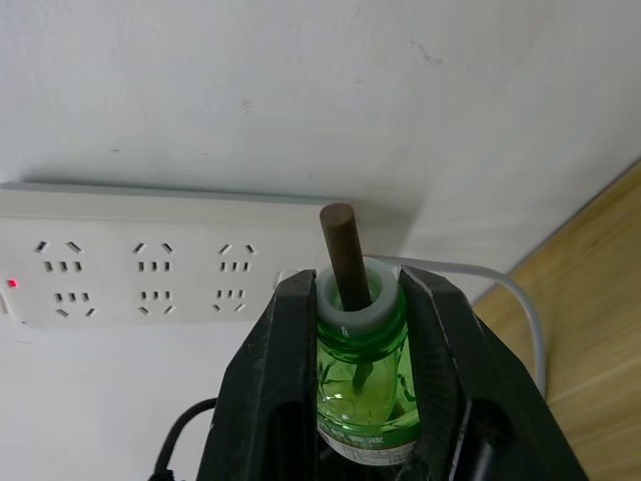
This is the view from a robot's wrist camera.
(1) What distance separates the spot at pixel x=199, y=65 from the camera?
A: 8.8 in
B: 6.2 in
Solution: B
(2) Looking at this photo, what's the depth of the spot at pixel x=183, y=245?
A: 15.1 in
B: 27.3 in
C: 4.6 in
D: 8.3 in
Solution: D
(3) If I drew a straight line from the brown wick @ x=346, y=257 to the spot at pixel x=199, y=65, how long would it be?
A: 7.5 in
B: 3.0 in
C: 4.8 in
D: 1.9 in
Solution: C
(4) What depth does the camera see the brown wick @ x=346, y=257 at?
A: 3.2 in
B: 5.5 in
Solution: A
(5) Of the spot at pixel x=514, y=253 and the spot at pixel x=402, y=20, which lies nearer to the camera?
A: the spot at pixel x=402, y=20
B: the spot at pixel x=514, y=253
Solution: A
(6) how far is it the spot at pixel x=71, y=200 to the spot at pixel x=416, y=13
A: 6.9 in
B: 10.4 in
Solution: A
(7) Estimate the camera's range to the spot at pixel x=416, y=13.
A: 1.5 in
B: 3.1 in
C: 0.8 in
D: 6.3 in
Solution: D
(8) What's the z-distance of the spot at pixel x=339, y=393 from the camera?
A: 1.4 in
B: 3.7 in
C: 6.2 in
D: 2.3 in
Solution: B
